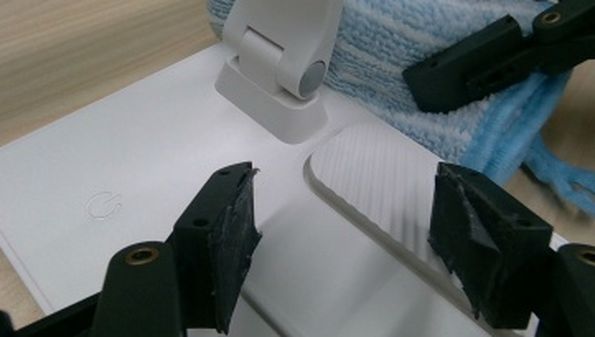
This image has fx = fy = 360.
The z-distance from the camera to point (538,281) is 6.2 cm.
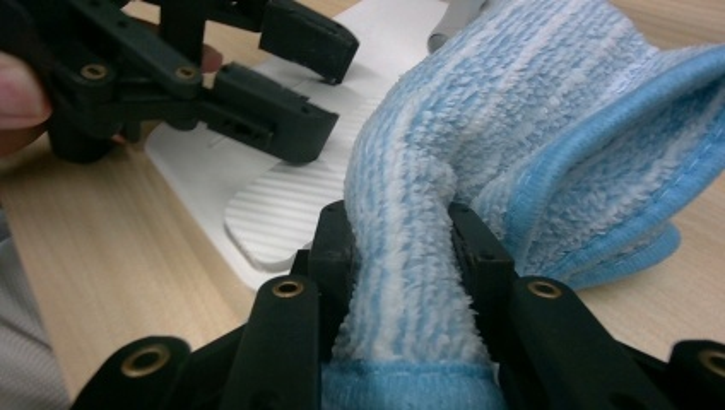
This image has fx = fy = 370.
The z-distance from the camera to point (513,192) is 8.0 cm.
